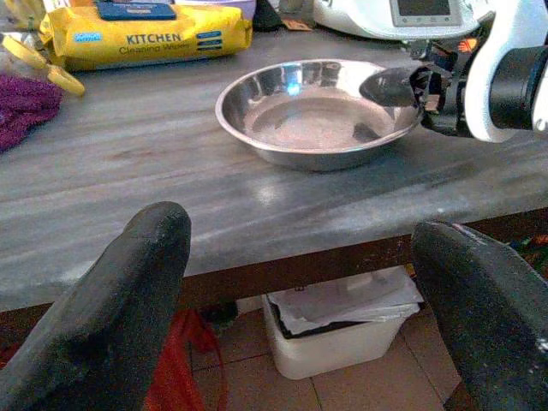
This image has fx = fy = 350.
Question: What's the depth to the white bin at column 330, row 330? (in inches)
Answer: Approx. 28.2 inches

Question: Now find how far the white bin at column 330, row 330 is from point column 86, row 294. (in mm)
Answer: Approx. 715 millimetres

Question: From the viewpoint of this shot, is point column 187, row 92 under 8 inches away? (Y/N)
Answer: N

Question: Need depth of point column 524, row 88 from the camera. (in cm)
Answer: Approx. 19.3 centimetres

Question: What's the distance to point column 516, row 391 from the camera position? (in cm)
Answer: Approx. 6.3 centimetres

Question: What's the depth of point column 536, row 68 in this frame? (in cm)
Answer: Approx. 18.9 centimetres

